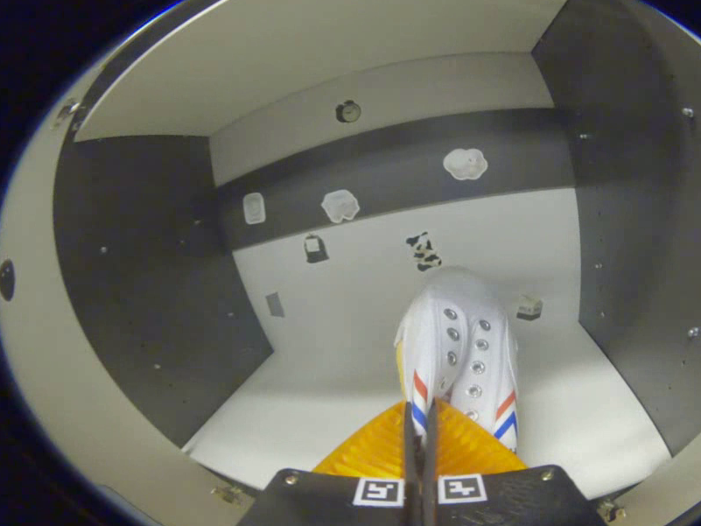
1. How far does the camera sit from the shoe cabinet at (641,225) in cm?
12 cm.
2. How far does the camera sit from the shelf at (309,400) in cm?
30 cm.
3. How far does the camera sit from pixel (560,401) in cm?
18 cm.
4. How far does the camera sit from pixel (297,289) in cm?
39 cm.
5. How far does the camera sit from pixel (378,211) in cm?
32 cm.
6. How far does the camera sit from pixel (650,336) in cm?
12 cm.
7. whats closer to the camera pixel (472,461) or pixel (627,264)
Pixel (472,461).
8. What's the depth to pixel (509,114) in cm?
23 cm.
